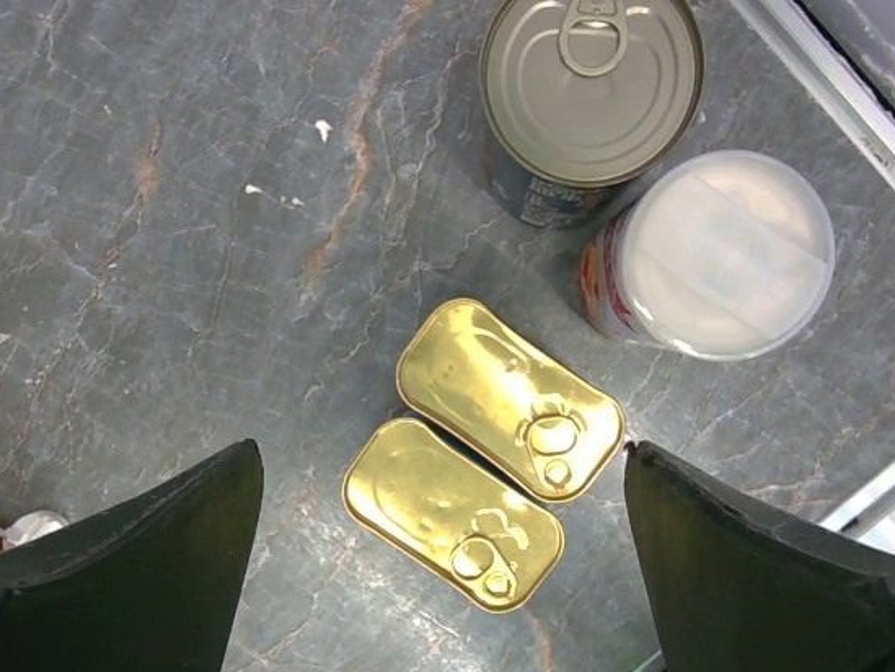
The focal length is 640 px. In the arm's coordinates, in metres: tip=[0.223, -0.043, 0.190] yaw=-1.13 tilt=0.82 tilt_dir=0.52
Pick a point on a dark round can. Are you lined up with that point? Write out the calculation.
Dark round can: at (590, 82)
Spot straight below the gripper: (465, 410)
Offset right in the picture ~ 0.044 m
Offset up in the picture ~ 0.116 m
Picture right, in the arm's axes = (cos(yaw), sin(yaw)) = (cos(-1.13), sin(-1.13)) = (0.427, -0.904)
Picture up, in the arm's axes = (-sin(yaw), cos(yaw)) = (0.904, 0.427)
Move = offset right * picture right + offset up * picture up = 0.044 * (0.427, -0.904) + 0.116 * (0.904, 0.427) = (0.124, 0.010) m
Target = tip + move = (0.223, -0.043) + (0.124, 0.010) = (0.347, -0.033) m
Length of the move = sqrt(0.124**2 + 0.010**2) = 0.124 m
Lined up (within 0.02 m)? 0.124 >= 0.02, so no
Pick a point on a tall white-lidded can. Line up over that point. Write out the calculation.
Tall white-lidded can: at (714, 269)
Spot straight below the gripper: (465, 410)
Offset right in the picture ~ 0.082 m
Offset up in the picture ~ 0.052 m
Picture right, in the arm's axes = (cos(yaw), sin(yaw)) = (cos(-1.13), sin(-1.13)) = (0.427, -0.904)
Picture up, in the arm's axes = (-sin(yaw), cos(yaw)) = (0.904, 0.427)
Move = offset right * picture right + offset up * picture up = 0.082 * (0.427, -0.904) + 0.052 * (0.904, 0.427) = (0.082, -0.052) m
Target = tip + move = (0.223, -0.043) + (0.082, -0.052) = (0.305, -0.095) m
Length of the move = sqrt(0.082**2 + (-0.052)**2) = 0.097 m
Already lined up (within 0.02 m)? 0.097 >= 0.02, so no
